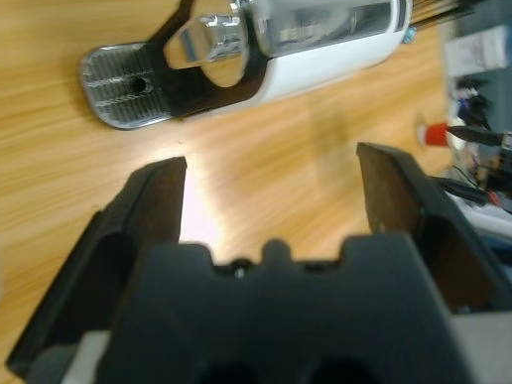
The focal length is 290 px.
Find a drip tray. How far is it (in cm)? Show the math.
Location: (124, 97)
Endpoints: (88, 101), (152, 75)
Span in the image = √((152 - 88)² + (101 - 75)²) = 69 px
Actual span ≈ 7.1 cm
Depth = focal length × actual span / span in the image = 290 × 7.1 / 69 = 29.8 cm
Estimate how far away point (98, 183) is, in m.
0.321
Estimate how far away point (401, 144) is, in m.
0.764
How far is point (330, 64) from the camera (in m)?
0.246
